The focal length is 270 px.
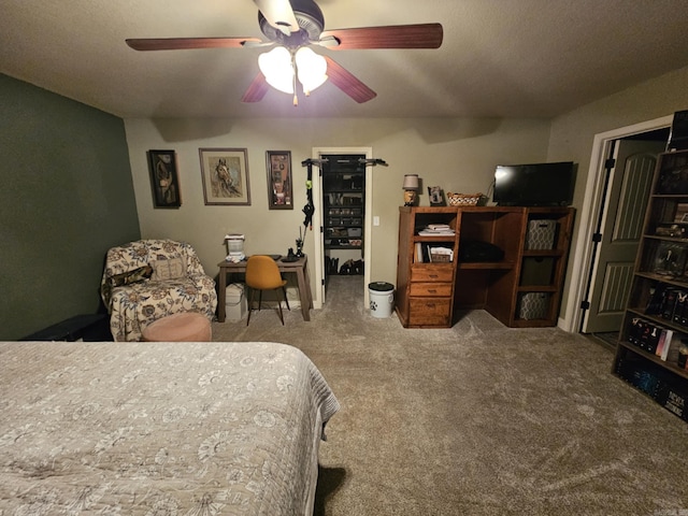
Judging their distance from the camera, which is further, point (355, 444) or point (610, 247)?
point (610, 247)

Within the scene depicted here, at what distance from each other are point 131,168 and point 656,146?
5.56 metres

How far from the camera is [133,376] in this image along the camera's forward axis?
108 centimetres

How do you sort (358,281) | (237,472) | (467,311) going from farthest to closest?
(358,281) → (467,311) → (237,472)

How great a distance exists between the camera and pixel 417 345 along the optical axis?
2.71m

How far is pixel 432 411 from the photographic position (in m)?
1.88

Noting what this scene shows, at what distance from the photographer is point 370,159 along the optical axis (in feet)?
10.7

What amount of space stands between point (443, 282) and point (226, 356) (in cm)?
240

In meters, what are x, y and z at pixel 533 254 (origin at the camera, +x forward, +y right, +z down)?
(2.90, 2.05, -0.04)

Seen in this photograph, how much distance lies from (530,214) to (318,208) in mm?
2379

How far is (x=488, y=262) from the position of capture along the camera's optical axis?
10.0 ft

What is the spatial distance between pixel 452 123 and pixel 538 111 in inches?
34.1

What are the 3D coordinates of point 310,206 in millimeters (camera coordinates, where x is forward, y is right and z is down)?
(3367, -424, -639)

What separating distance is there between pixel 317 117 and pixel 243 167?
1.07m

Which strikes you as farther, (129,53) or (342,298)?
(342,298)

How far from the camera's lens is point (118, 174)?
3.08 m

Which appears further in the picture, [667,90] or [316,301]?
[316,301]

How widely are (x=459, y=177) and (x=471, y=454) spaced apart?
2849 millimetres

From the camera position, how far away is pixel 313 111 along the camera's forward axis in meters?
2.91

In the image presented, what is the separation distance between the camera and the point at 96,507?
0.61m

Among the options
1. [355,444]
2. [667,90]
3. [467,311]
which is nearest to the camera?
[355,444]

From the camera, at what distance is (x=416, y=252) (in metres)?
2.94

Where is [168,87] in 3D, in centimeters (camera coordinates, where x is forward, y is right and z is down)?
(227, -148, -143)
